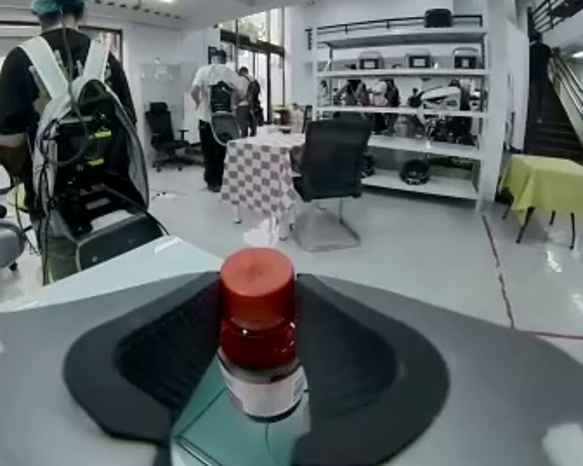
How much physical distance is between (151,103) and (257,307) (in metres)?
4.870

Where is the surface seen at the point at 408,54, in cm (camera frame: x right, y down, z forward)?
(134.1, -182.8, 229.5)

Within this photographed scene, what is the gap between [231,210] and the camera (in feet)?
8.784

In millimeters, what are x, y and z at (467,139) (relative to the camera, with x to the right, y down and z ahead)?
(2335, -1073, 2987)

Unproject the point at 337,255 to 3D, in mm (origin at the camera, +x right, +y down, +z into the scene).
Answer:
(344, 174, 2035)

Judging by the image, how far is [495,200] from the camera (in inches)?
110.97

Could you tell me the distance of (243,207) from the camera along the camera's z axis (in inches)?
89.10

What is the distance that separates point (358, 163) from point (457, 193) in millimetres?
1602

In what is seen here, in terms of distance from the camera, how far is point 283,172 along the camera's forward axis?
6.081ft

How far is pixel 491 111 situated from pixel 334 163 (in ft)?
7.113

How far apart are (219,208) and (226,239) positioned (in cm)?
64.9

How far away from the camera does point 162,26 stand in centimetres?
356.3

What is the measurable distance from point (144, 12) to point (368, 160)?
4.666 m

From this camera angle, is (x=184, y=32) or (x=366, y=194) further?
(x=184, y=32)

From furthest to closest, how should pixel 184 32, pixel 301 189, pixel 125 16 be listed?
pixel 184 32
pixel 125 16
pixel 301 189

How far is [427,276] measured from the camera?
1783mm

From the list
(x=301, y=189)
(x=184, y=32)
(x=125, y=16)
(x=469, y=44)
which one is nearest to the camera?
(x=301, y=189)

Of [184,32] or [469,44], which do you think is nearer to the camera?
[469,44]

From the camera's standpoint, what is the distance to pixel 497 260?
1.835 metres

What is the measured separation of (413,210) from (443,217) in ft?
1.009

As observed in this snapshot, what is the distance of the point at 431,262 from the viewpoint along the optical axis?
191.4 centimetres

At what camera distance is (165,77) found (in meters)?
3.750

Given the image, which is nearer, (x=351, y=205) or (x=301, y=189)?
(x=301, y=189)
